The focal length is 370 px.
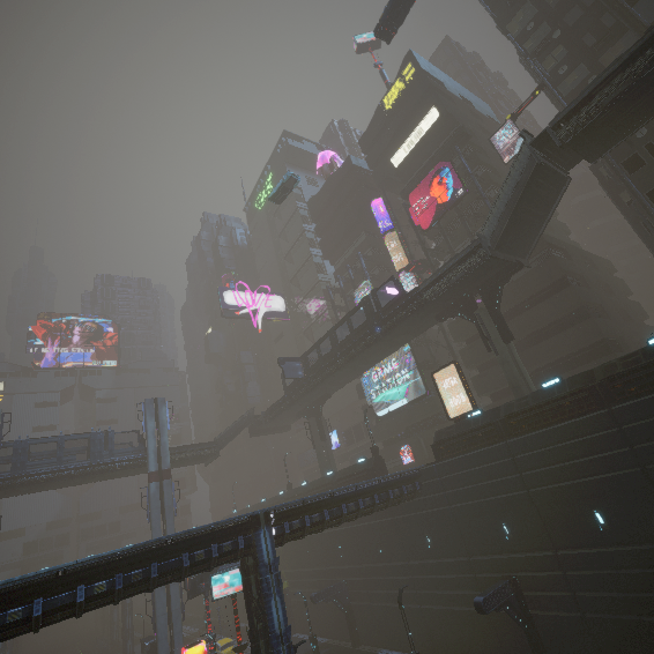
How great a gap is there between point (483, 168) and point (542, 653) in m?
39.1

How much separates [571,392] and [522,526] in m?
8.44

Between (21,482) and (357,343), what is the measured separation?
109ft

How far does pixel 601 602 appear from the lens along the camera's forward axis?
17585mm

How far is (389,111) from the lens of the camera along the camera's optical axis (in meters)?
47.1

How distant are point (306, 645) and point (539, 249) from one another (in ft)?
141

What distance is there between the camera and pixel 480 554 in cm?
2320

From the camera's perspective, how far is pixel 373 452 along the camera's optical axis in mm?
35278

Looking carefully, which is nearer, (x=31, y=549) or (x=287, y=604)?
(x=287, y=604)

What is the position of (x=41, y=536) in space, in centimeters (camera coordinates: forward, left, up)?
(8175, 6126, -4506)

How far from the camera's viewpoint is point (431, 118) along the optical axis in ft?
134

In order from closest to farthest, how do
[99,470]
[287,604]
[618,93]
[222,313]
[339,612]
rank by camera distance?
[618,93]
[339,612]
[99,470]
[287,604]
[222,313]

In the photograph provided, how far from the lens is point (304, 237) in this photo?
73.1 meters

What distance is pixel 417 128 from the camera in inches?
1666

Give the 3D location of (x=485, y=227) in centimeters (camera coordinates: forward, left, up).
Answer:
(2484, -1089, 683)

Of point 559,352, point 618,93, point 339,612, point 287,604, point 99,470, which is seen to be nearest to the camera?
point 618,93

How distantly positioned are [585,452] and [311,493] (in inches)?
1145

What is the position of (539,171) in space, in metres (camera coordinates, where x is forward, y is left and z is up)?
(22.64, -13.29, 9.72)

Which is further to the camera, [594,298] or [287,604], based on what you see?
[287,604]

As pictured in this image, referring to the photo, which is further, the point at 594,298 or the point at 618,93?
the point at 594,298

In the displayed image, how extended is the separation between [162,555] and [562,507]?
2030cm

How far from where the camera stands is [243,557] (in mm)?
19369

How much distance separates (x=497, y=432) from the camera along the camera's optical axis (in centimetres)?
2280
